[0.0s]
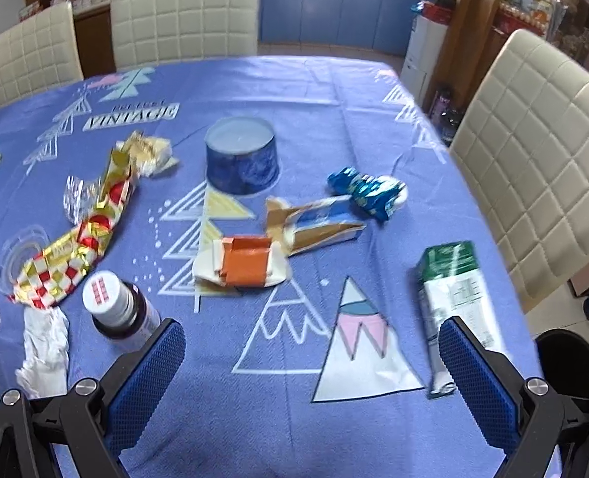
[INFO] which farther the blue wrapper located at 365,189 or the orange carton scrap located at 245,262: The blue wrapper.
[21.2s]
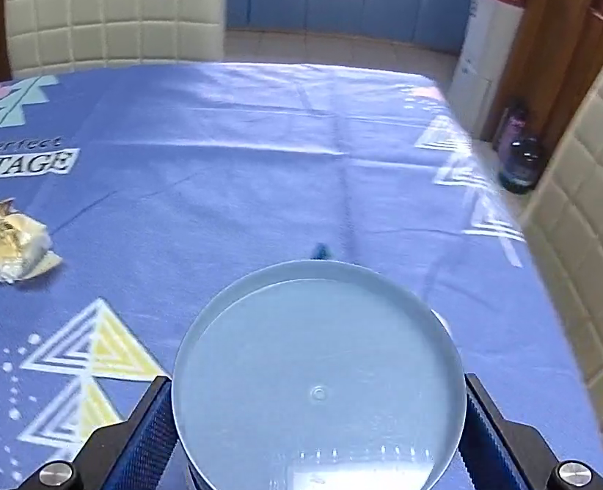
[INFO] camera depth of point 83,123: 42 cm.
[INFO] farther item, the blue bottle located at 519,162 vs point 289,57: Point 289,57.
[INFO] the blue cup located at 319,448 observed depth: 9 cm.
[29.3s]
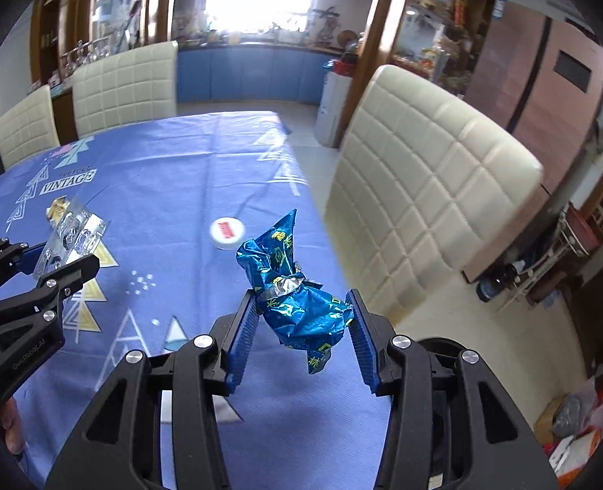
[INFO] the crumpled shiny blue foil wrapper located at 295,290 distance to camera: 11 cm.
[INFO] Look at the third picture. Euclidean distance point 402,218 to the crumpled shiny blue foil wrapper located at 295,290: 34 cm.
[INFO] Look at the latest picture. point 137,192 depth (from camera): 30 cm.
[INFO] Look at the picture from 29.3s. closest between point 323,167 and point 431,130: Point 431,130.
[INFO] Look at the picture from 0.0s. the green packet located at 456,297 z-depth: 22 cm.
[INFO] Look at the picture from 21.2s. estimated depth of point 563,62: 144 cm.
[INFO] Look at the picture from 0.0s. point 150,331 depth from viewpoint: 20 cm.
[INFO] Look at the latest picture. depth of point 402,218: 39 cm.
